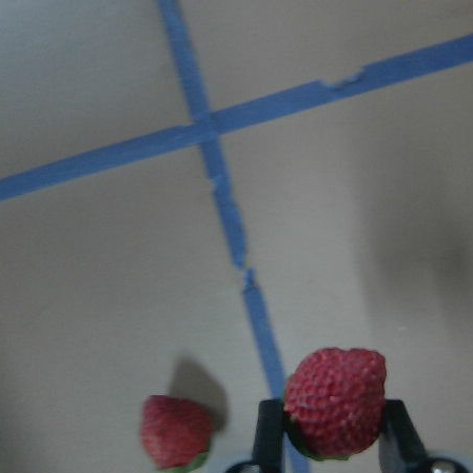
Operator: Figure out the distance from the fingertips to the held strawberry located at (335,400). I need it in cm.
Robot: 3
